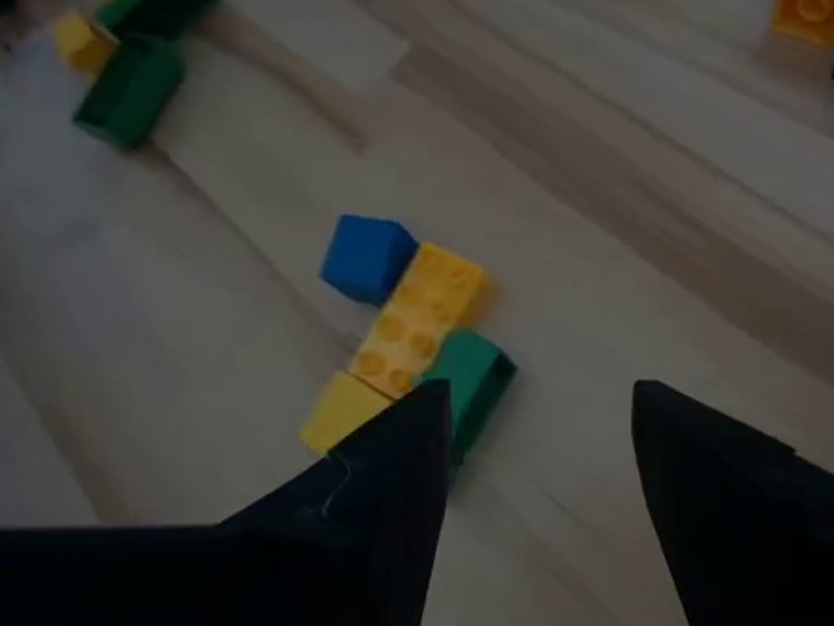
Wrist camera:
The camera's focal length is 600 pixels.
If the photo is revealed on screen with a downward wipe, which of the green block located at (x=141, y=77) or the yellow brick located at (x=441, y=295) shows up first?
the green block
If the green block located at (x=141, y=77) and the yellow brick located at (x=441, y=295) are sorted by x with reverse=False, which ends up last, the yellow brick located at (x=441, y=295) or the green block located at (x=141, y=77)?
the yellow brick
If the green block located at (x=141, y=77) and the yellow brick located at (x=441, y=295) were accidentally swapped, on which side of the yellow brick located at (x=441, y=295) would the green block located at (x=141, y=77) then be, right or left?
right
